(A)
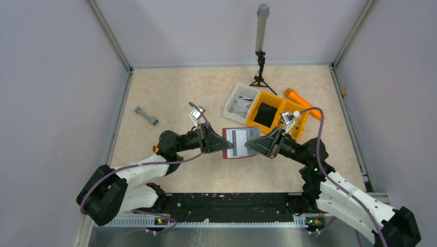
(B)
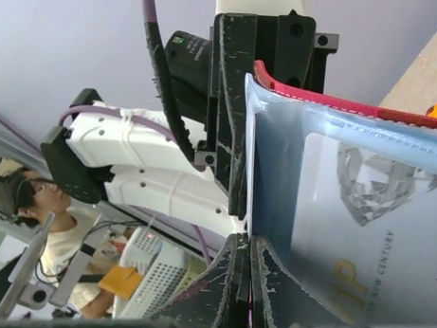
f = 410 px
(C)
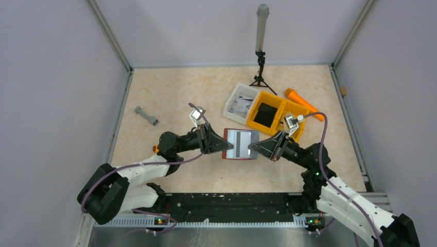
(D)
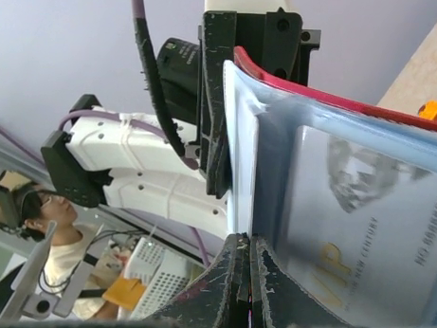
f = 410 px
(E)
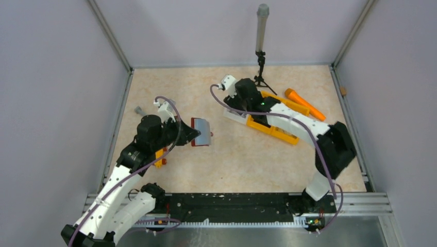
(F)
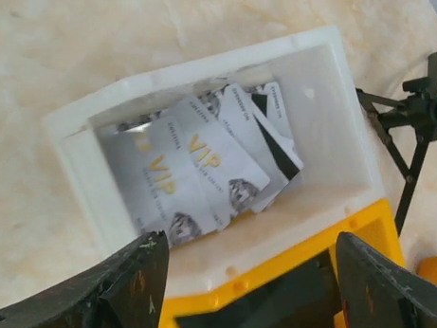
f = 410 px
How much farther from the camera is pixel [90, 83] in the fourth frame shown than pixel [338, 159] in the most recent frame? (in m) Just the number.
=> 0.505
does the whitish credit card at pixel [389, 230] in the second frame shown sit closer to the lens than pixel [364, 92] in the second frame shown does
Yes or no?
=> yes
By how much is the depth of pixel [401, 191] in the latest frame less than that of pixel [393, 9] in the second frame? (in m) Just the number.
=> 0.336
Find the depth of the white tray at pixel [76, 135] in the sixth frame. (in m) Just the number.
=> 0.236
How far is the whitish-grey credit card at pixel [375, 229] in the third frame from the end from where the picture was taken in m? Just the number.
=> 0.114
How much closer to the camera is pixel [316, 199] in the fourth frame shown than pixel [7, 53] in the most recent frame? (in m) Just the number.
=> 0.139
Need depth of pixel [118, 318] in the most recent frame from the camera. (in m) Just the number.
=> 0.098
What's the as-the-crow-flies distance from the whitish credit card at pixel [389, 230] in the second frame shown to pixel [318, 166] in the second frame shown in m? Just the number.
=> 0.030
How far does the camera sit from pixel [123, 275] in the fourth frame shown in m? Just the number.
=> 1.170
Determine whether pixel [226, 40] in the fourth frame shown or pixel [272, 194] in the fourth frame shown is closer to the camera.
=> pixel [272, 194] in the fourth frame shown
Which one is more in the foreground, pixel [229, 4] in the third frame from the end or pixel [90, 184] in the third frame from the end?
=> pixel [229, 4] in the third frame from the end
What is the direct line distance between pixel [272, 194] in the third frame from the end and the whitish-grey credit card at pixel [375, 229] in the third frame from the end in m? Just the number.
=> 0.036
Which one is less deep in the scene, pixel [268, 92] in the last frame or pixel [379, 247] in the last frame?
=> pixel [379, 247] in the last frame
